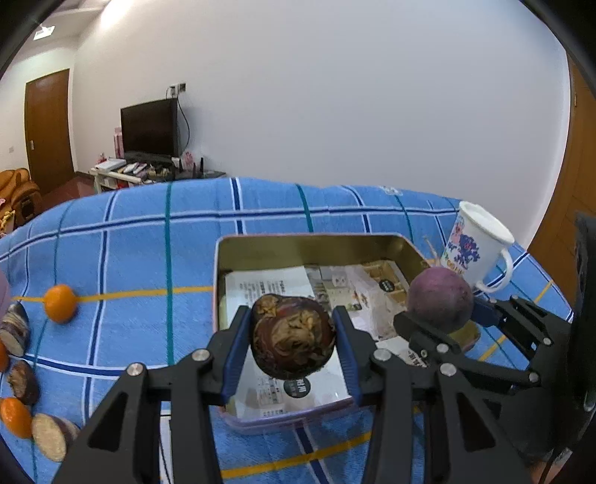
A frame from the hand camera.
Of the gold metal tin located at (x=309, y=246) and the point at (x=280, y=388), the lower depth value goes to the point at (x=280, y=388).
Between the point at (x=126, y=217) and the dark brown mottled round fruit located at (x=292, y=341), the one closer to the camera is the dark brown mottled round fruit located at (x=292, y=341).
The camera is separated from the point at (x=328, y=87) by 947mm.
The distance from the camera to the point at (x=289, y=268) is 237mm.
The real-world distance between the dark brown mottled round fruit located at (x=292, y=341) and the gold metal tin located at (x=309, y=246) is approximately 138mm.
In camera coordinates, the point at (x=347, y=289) has a depth of 228mm.
The point at (x=346, y=220) is more remote from the camera than the point at (x=206, y=261) by 51mm.
